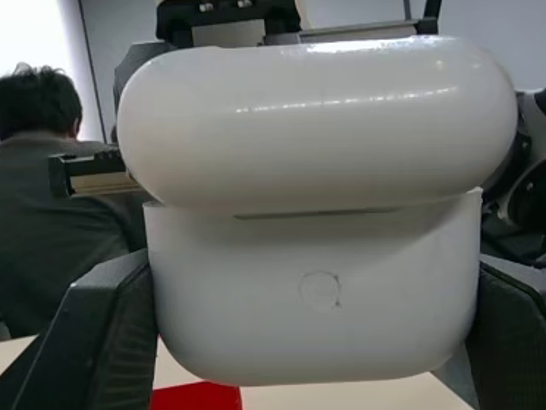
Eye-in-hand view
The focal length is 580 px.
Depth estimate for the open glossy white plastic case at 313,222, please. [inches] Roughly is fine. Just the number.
3
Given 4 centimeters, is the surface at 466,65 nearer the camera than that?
no
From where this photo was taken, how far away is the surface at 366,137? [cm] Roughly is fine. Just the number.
7
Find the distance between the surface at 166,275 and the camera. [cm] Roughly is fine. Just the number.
9
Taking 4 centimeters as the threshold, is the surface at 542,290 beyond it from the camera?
yes
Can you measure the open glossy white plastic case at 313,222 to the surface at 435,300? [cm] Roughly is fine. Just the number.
2
